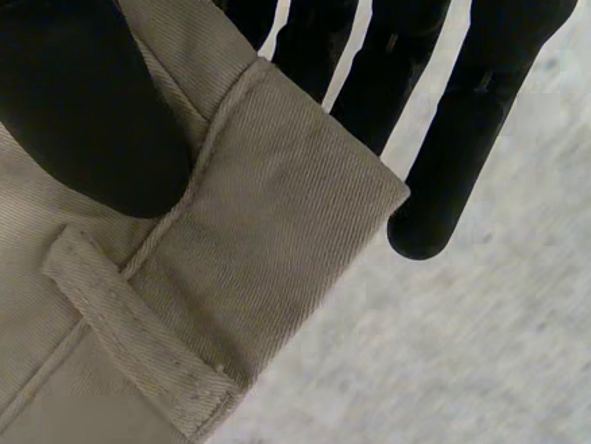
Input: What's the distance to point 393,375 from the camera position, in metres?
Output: around 0.551 m
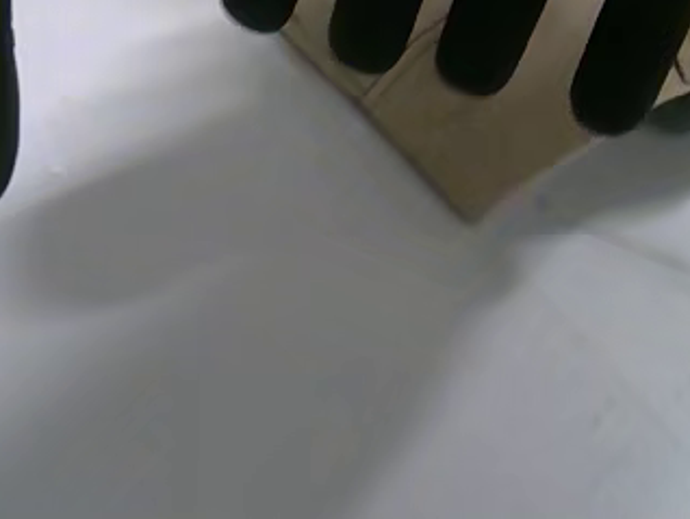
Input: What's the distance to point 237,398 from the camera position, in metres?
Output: around 0.146 m
